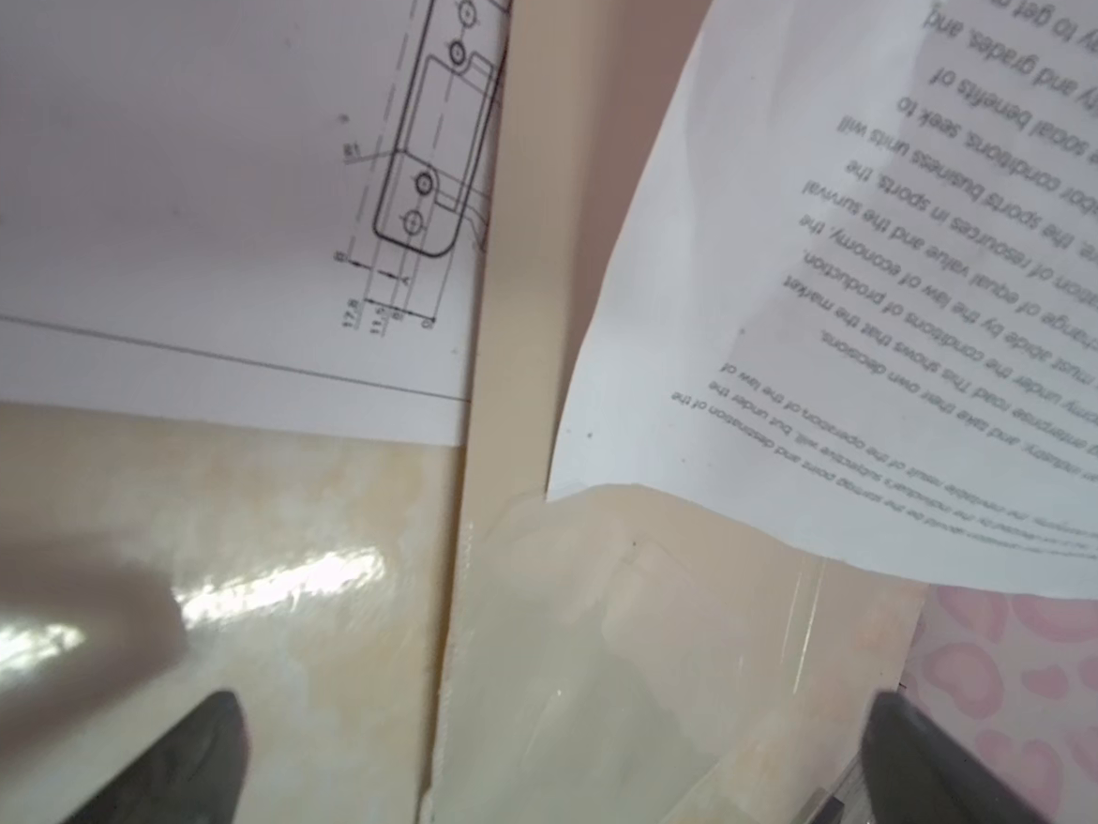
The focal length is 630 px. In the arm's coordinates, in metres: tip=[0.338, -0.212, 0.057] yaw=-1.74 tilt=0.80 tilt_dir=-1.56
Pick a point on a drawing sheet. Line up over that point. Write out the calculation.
Drawing sheet: pixel (86, 69)
Spot straight below the gripper: (368, 577)
Gap right in the picture ≈ -0.030 m
Gap up in the picture ≈ 0.085 m
Picture right, in the arm's axes = (cos(yaw), sin(yaw)) = (cos(-1.74), sin(-1.74)) = (-0.168, -0.986)
Picture up, in the arm's axes = (-sin(yaw), cos(yaw)) = (0.986, -0.168)
Move = gap right × picture right + gap up × picture up = -0.030 × (-0.168, -0.986) + 0.085 × (0.986, -0.168) = (0.089, 0.015) m
Target = tip + move = (0.338, -0.212) + (0.089, 0.015) = (0.427, -0.197) m
Distance to move = √(0.089² + 0.015²) = 0.090 m
Already lined up (within 0.02 m)? 0.090 ≥ 0.02, so no
